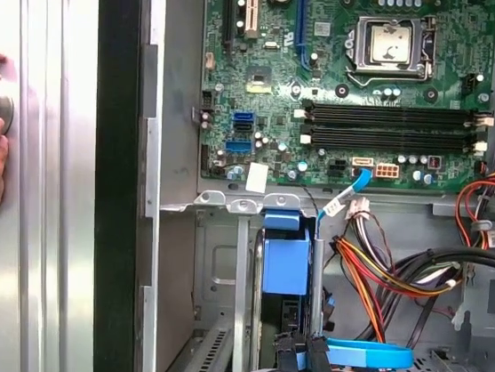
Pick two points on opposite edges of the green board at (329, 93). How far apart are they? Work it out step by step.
True size ≈ 24.0 cm
Endpoints: (212, 93), (490, 93)
Apparent size = 490 - 212 = 278 px
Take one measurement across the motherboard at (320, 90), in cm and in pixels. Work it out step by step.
True size ≈ 24.9 cm
Endpoints: (201, 87), (490, 96)
Apparent size = √((490 - 201)² + (96 - 87)²) = 289 px
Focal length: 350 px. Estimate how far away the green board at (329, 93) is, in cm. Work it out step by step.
Depth = focal length · true size / apparent size = 350 · 24.0 / 278 = 30.2 cm
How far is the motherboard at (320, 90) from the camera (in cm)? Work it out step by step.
Depth = focal length · true size / apparent size = 350 · 24.9 / 289 = 30.2 cm
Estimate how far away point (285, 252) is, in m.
0.17
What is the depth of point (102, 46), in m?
0.15
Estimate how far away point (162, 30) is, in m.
0.16
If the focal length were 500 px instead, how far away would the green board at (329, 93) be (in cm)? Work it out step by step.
Depth = focal length · true size / apparent size = 500 · 24.0 / 278 = 43.2 cm
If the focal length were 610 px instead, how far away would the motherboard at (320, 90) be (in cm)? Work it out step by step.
Depth = focal length · true size / apparent size = 610 · 24.9 / 289 = 52.6 cm
